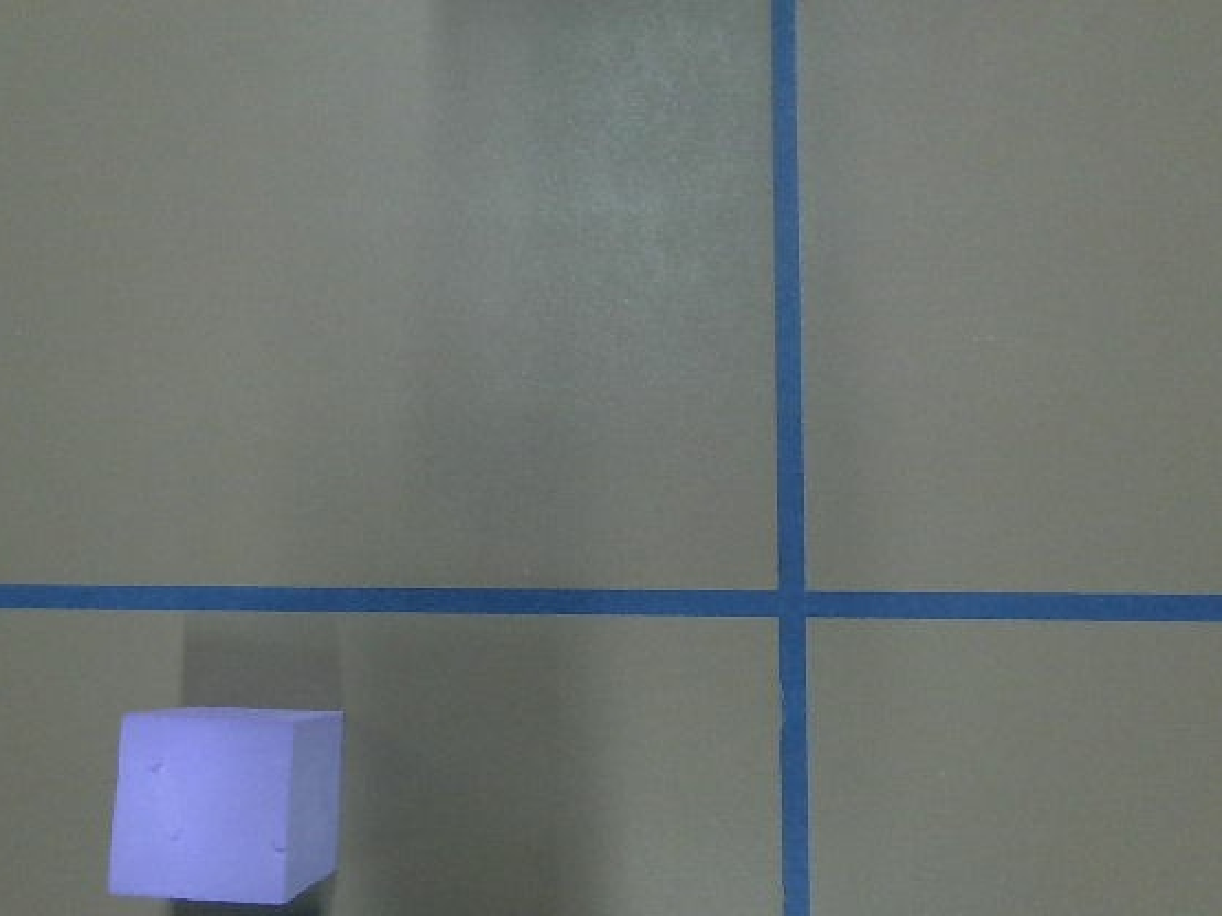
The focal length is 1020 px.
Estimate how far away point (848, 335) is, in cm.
39.9
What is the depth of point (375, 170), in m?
0.428
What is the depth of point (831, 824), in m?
0.376
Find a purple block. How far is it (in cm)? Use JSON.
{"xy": [227, 791], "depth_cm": 34.0}
